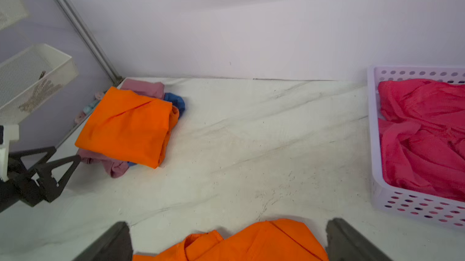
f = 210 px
the lilac basket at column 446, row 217 L-R distance from jaws: right: 27.3 cm
